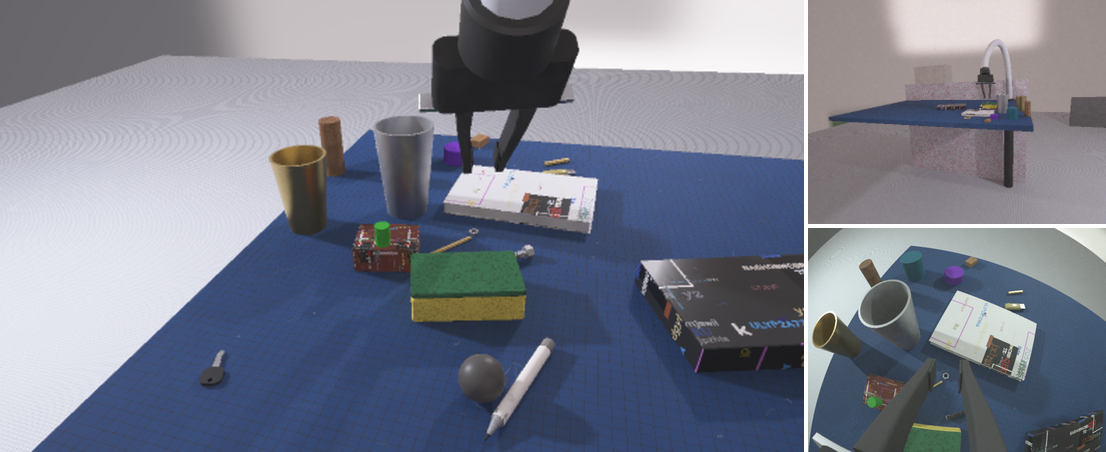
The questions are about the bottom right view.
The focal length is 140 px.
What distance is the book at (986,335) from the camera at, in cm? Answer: Close to 24.9cm.
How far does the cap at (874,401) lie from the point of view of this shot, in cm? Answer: Roughly 16.9cm from the viewpoint.
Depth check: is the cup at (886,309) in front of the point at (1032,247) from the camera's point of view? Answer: Yep
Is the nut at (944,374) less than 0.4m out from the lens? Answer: Yep
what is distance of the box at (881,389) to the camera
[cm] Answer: Approximately 19.6cm.
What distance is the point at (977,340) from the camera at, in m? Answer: It's 0.245m away.
